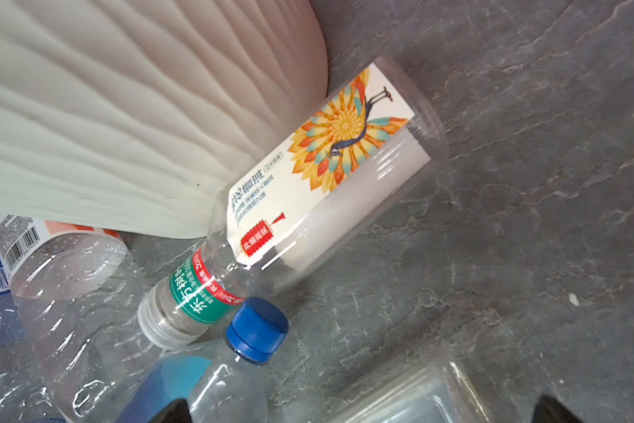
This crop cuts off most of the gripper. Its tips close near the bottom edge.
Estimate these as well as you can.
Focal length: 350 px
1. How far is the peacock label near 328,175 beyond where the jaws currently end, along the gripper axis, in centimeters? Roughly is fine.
10cm
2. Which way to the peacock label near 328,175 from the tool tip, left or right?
left
